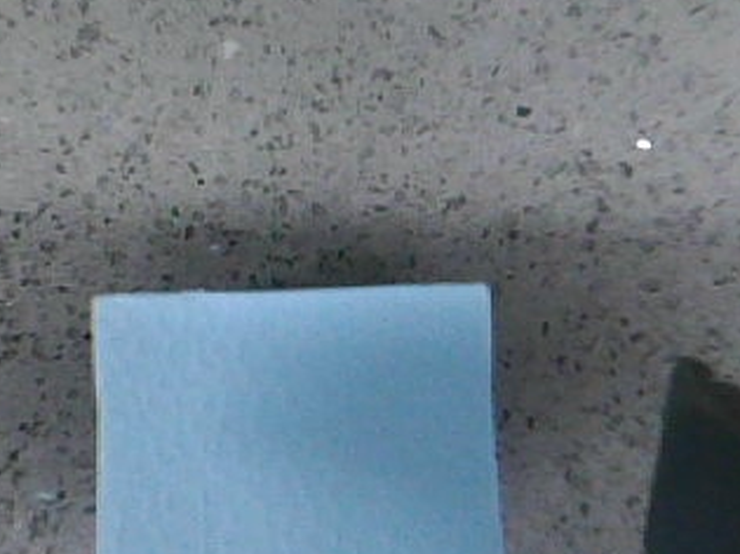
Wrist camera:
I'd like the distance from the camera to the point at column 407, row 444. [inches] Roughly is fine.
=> Close to 7in.
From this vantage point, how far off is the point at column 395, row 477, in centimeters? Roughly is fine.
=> Depth: 17cm.
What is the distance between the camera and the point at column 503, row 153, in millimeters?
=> Maybe 242mm.
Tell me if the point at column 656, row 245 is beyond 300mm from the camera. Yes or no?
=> no
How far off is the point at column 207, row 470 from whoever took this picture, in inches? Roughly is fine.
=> Around 7in.
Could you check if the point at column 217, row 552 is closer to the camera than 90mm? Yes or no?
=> no
